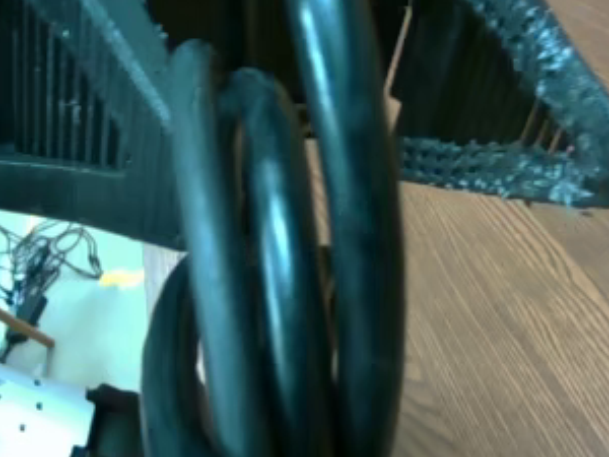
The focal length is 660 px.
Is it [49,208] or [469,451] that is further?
[469,451]

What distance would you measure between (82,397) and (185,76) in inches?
16.43

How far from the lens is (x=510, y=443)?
1.567ft

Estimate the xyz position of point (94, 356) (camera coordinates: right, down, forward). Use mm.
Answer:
(-674, 412, 2087)

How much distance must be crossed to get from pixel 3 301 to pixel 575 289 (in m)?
2.402

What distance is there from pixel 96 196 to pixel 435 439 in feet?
1.501

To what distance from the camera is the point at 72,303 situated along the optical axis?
2.378 metres

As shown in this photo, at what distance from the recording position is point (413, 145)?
0.602ft

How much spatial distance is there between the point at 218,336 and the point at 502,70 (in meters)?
0.119

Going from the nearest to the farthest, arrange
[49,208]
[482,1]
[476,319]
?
[49,208]
[482,1]
[476,319]

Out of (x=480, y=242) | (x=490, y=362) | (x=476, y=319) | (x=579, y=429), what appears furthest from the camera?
(x=480, y=242)

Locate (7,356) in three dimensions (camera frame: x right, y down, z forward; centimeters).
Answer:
(-106.0, 45.8, 231.1)

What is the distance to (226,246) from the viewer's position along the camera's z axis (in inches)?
2.66

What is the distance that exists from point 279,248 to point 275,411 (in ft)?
0.055

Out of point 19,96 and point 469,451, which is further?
point 469,451

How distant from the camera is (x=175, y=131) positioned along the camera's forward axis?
7.4 centimetres

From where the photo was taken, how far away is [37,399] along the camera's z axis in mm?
421

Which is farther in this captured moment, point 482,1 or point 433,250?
point 433,250

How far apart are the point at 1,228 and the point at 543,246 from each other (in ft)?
8.646

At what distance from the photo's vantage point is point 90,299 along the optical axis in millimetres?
2327

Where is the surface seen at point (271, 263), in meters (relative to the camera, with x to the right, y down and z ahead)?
(-0.003, 0.004, 0.068)

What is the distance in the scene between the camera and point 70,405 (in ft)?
1.419

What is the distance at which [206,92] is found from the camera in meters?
0.073
